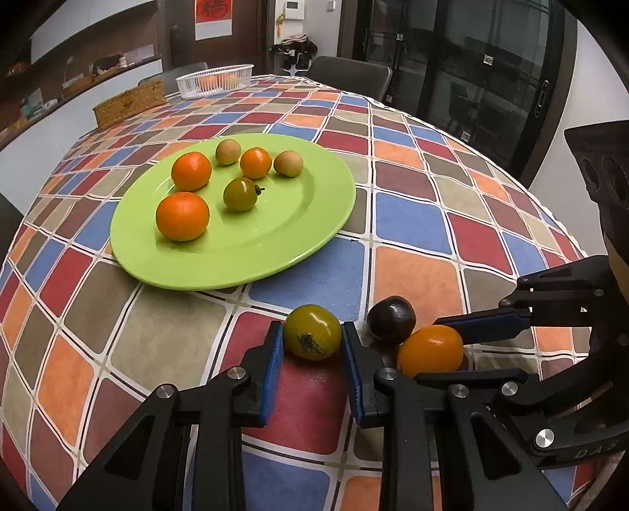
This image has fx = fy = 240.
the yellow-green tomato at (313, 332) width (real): 1 inch
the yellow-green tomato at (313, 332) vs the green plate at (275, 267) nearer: The yellow-green tomato
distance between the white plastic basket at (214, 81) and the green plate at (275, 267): 27 inches
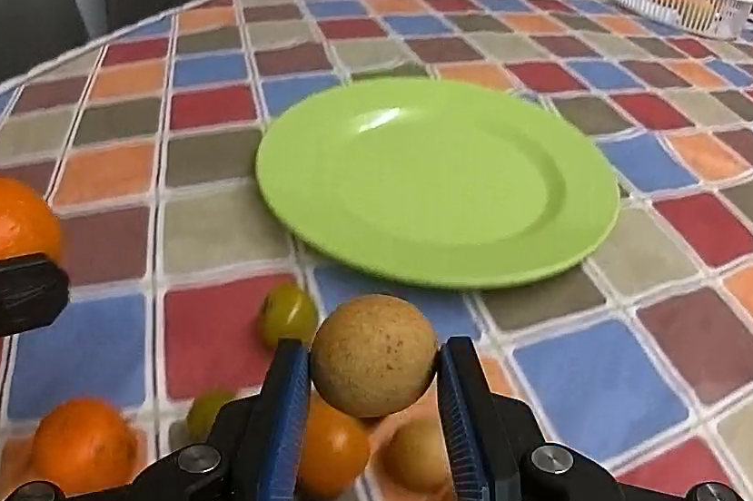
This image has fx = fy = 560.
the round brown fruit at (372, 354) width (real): 1 inch
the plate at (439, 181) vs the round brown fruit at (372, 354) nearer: The round brown fruit
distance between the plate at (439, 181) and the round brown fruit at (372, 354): 9 inches
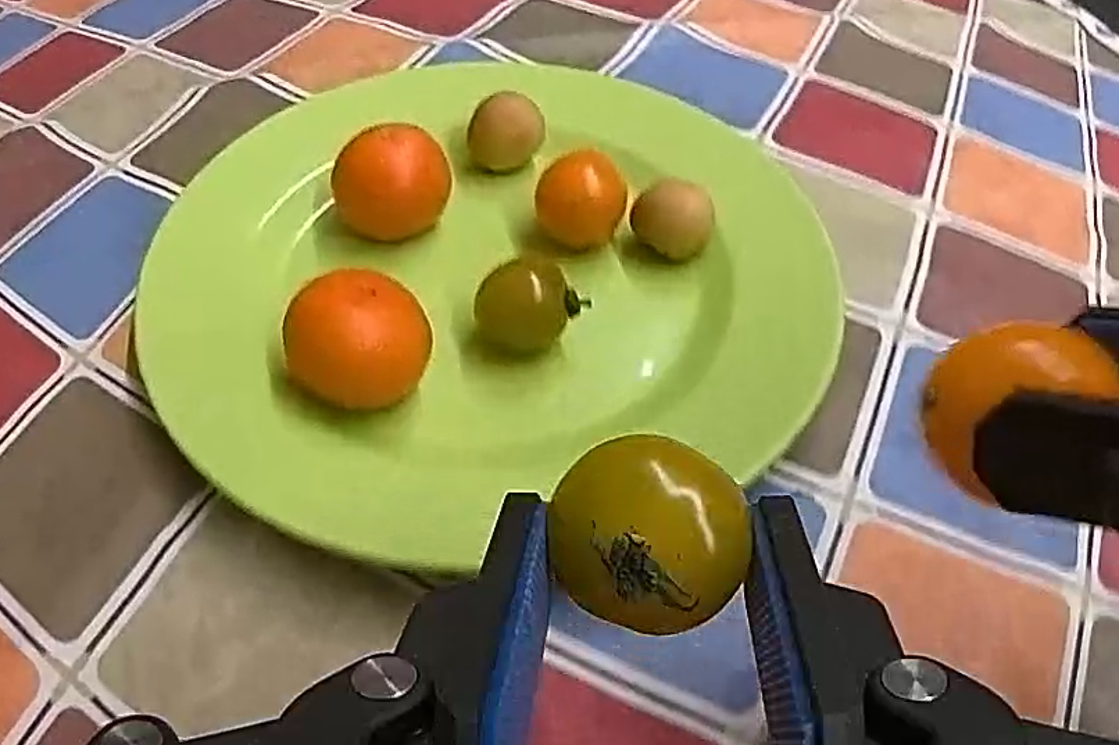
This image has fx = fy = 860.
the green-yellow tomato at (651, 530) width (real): 1 inch
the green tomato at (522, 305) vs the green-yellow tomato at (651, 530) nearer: The green-yellow tomato
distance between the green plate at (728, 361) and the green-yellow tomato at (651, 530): 6 inches
